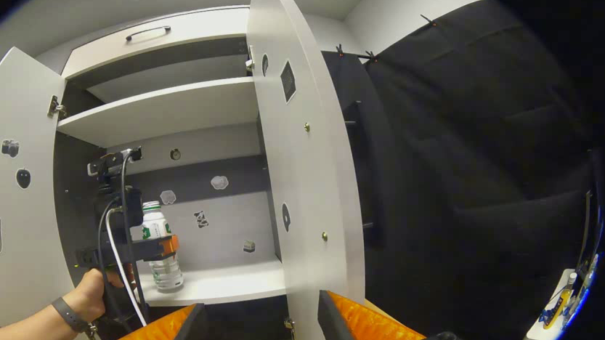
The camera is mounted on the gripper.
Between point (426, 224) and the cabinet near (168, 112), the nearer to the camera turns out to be the cabinet near (168, 112).
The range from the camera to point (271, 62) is 26 centimeters.
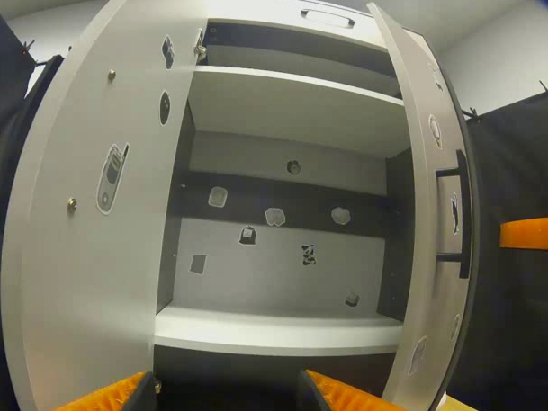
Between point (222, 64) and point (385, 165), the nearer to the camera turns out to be point (222, 64).
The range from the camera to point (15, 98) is 65 centimeters.
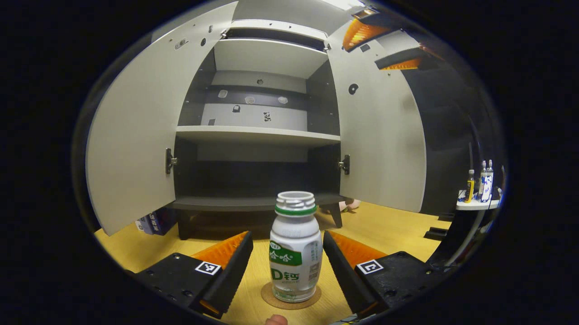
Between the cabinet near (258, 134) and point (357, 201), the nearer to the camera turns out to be the cabinet near (258, 134).
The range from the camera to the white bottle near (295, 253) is 10 centimeters.
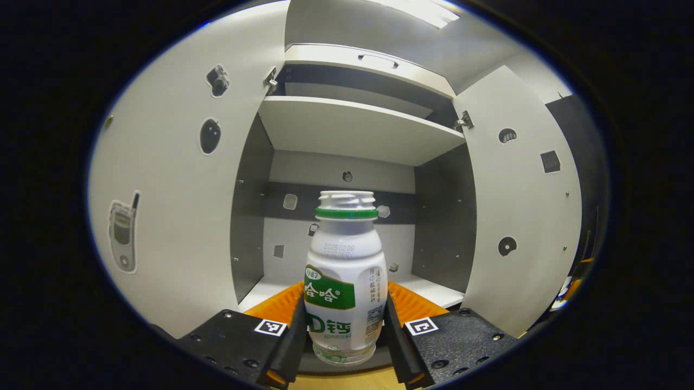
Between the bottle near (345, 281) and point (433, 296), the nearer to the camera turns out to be the bottle near (345, 281).
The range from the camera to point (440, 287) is 37 centimeters.
